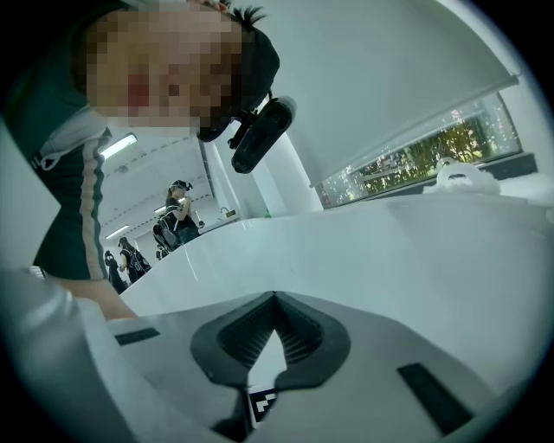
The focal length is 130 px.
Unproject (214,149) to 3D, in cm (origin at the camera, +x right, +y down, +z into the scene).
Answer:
(-104.1, -122.4, 186.2)

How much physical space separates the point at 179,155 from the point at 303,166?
3.01 metres

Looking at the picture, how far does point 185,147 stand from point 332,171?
302.1 centimetres

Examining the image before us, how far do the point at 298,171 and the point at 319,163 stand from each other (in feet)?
0.38

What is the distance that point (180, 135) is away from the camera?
1836 millimetres

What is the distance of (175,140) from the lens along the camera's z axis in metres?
1.85

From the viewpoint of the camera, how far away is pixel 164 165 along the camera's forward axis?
223.8 cm

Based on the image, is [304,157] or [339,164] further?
[304,157]

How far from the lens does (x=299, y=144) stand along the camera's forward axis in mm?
578

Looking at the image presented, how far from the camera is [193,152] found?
2412 millimetres

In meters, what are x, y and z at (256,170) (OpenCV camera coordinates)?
(-0.109, -0.276, 0.652)

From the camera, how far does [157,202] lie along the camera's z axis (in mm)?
3045

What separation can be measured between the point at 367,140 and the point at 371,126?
4.6 centimetres

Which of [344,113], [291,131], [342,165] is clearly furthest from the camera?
[291,131]

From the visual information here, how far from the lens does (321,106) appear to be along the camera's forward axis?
0.39 metres

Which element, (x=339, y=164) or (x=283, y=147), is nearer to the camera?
(x=339, y=164)

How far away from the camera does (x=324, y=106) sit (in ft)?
1.25
